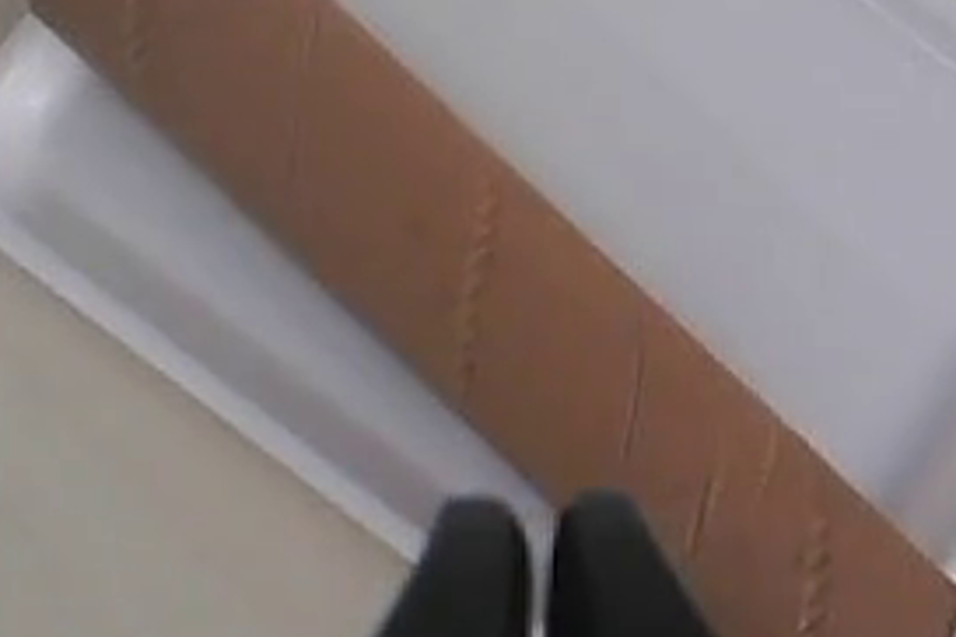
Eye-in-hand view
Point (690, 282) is 0 mm above the tabletop.
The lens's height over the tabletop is 424 mm.
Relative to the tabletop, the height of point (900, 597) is 51 mm.
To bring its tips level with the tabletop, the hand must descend 301 mm.
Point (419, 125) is 51 mm above the tabletop.
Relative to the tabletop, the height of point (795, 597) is 50 mm.
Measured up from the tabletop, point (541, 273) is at 50 mm.
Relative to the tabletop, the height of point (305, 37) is 53 mm.
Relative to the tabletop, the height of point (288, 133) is 52 mm.
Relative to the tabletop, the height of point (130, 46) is 53 mm.
